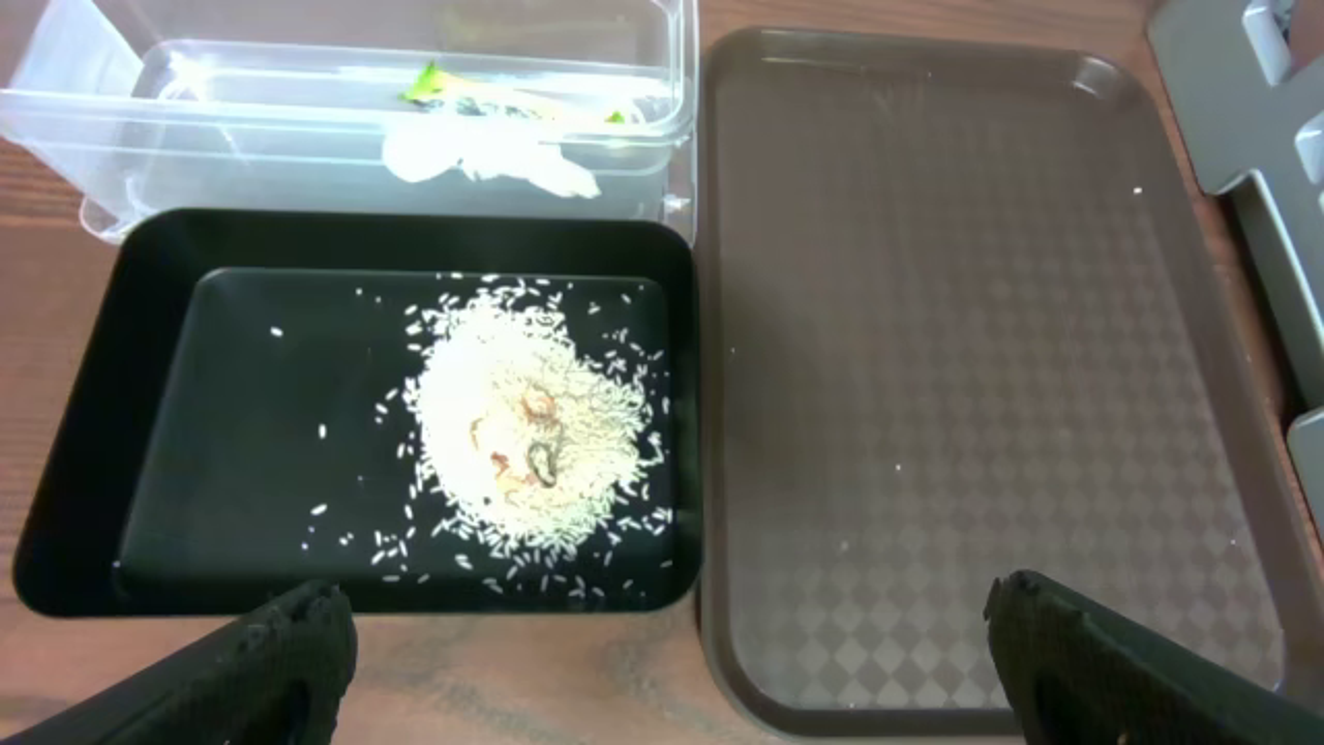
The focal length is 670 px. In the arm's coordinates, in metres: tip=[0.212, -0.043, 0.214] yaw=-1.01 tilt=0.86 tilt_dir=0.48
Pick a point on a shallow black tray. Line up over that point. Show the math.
Shallow black tray: pixel (195, 468)
Where the gripper would land: (614, 644)
Gap right in the image ≈ -0.200 m
Gap up in the image ≈ 0.074 m
Image right, in the arm's axes = (cos(yaw), sin(yaw)) = (cos(-1.01), sin(-1.01)) = (0.532, -0.847)
Image up, in the arm's axes = (-sin(yaw), cos(yaw)) = (0.847, 0.532)
Move = gap right · image right + gap up · image up = -0.200 · (0.532, -0.847) + 0.074 · (0.847, 0.532) = (-0.044, 0.209) m
New position = tip + move = (0.212, -0.043) + (-0.044, 0.209) = (0.168, 0.166) m
Length of the move = √((-0.044)² + 0.209²) = 0.214 m
Lined up before moving (within 0.02 m)? 0.214 ≥ 0.02, so no
